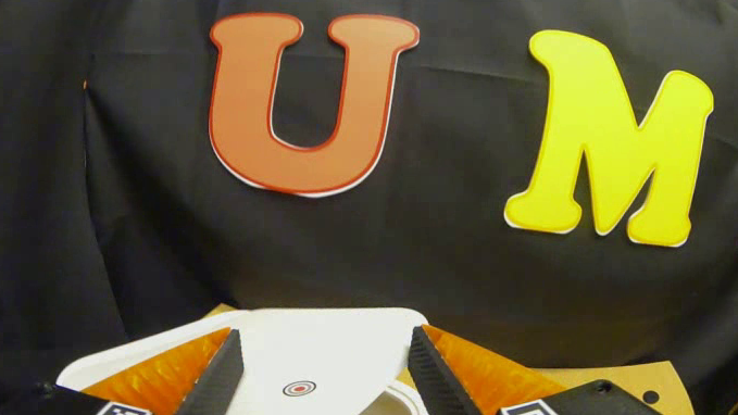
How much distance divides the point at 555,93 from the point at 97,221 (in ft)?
2.608

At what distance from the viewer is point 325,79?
1.411 feet

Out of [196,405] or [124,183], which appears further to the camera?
[124,183]

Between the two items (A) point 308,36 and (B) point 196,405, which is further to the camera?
(A) point 308,36

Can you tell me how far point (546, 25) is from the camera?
0.364m

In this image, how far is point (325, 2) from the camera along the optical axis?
40.5 cm

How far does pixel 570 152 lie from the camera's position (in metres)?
0.397

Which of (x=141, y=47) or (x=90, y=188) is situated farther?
(x=90, y=188)

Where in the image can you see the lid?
(302, 391)

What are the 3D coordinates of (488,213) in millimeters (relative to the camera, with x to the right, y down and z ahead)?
(158, 10, 438)

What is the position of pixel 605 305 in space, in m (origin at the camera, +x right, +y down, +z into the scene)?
(0.387, 0.182, 0.445)

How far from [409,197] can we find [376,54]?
8.54 inches

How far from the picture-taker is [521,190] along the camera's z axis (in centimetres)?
42.5

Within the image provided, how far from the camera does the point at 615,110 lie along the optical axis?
1.206 ft

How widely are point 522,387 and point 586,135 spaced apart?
0.417 meters

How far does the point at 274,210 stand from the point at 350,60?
0.851 ft

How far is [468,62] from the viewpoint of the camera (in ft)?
1.306

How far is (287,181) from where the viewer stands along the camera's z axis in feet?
1.533
